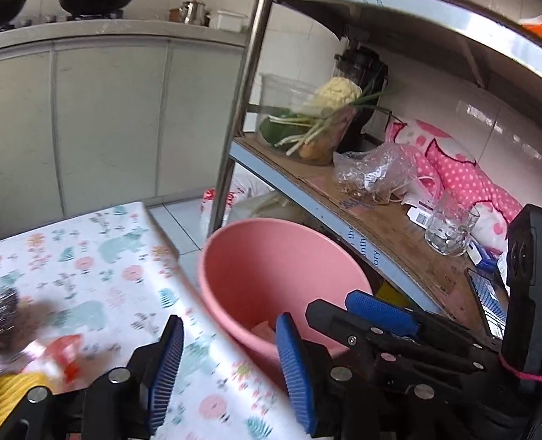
(1) What's the z-distance of the pink bin at (280, 260) from the camera? In millimeters, please. Tell me briefly.
Solution: 441 mm, roughly.
(2) Could you check which is nearer to the camera, the spot at (25, 80) or the metal shelf rack at (396, 233)? Tell me briefly.
Solution: Should be the metal shelf rack at (396, 233).
(3) Estimate the camera's range to the spot at (430, 216). In millimeters, please. Tell me briefly.
Solution: Around 479 mm.
(4) Which one is farther, camera-wise: the spot at (49, 105) or the spot at (59, 399)? Answer in a sentence.
Solution: The spot at (49, 105) lies farther out.
(5) Distance of the spot at (67, 340) relative to the metal shelf rack at (396, 233)? In millimeters, please. Answer in a sentence.
Solution: That's roughly 465 mm.
(6) If you measured from the camera, would the spot at (390, 204) or the spot at (67, 340) be closer? Tell me briefly.
Solution: Closer: the spot at (67, 340)
(7) Range to the spot at (228, 98)? In millimeters, please. Tell me briefly.
Solution: 1081 mm or so.
(8) What's the 3D distance the spot at (390, 204) to the pink bin at (280, 260)? In millimeters, please. Tell me briefly.
Solution: Looks like 259 mm.
